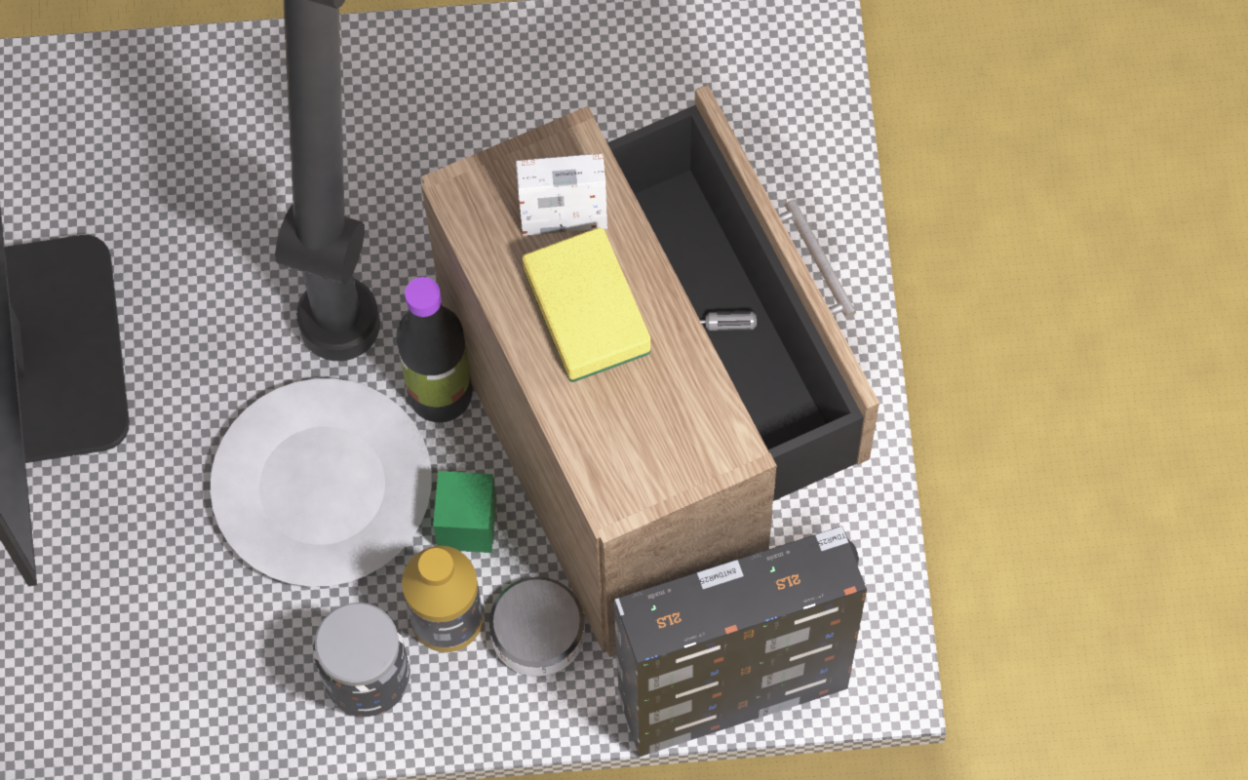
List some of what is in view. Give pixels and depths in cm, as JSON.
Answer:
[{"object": "box", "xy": [562, 194], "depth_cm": 255.1}, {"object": "block", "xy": [465, 511], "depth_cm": 279.1}]

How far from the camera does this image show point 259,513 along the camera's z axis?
2.856m

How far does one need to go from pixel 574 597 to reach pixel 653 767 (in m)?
0.660

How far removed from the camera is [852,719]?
2782mm

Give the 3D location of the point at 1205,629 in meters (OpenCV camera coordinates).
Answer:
(0.645, 0.265, 3.460)

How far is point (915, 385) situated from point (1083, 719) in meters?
0.431

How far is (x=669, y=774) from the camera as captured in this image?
11.174 feet

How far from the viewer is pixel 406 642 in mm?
2814

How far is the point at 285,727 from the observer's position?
278.6 centimetres

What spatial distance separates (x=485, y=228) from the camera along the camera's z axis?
2.621 meters

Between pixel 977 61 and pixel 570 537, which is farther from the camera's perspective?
pixel 977 61

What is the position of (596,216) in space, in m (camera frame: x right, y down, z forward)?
(-0.023, -0.144, 2.596)

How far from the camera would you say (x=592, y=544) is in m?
2.558

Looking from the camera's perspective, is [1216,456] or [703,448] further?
[1216,456]

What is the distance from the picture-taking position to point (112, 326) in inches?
115.06

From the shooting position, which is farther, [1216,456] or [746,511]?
[1216,456]

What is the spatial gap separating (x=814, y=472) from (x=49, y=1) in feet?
4.921

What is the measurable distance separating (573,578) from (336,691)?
234mm
